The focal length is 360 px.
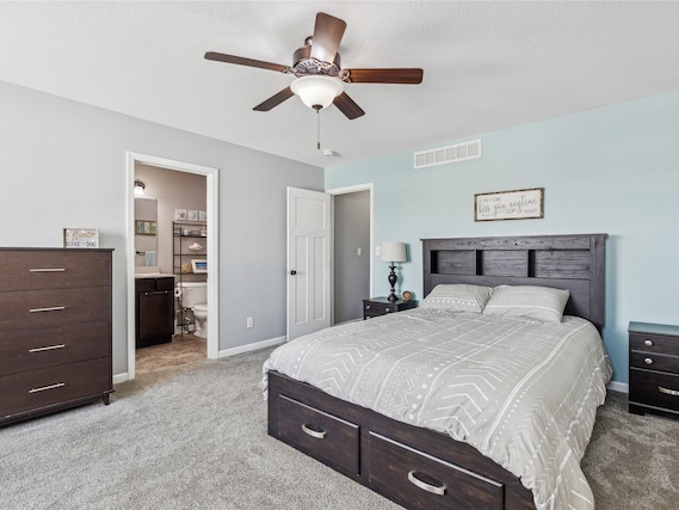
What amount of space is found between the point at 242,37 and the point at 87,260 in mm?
2028

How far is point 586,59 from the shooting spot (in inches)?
91.6

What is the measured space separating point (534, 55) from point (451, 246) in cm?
207

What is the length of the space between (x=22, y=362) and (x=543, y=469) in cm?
322

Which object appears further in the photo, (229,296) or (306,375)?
(229,296)

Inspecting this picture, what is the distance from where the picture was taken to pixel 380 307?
4.24m

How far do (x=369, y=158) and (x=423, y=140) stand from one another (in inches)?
37.0

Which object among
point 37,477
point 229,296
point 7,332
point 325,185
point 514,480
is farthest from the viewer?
point 325,185

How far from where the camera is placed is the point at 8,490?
1.90 meters

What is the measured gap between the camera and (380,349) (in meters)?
2.03

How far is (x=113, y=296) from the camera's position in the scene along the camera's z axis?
132 inches

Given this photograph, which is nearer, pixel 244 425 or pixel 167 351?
pixel 244 425

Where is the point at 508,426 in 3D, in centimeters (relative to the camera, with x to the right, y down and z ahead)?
(66, 67, 137)

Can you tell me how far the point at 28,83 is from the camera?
283 cm

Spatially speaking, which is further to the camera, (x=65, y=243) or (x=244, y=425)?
(x=65, y=243)

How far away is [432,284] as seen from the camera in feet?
13.5

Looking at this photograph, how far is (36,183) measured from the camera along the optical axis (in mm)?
2971

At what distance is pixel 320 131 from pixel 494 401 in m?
3.15

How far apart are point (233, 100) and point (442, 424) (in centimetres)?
288

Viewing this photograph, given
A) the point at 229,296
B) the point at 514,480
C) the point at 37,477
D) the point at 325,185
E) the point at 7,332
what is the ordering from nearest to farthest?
the point at 514,480, the point at 37,477, the point at 7,332, the point at 229,296, the point at 325,185

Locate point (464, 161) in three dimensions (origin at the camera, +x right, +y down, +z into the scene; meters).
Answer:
(1.40, -1.04, 3.94)

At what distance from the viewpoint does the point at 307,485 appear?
6.20 feet

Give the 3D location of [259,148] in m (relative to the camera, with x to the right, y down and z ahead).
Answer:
(-0.98, -1.32, 4.46)
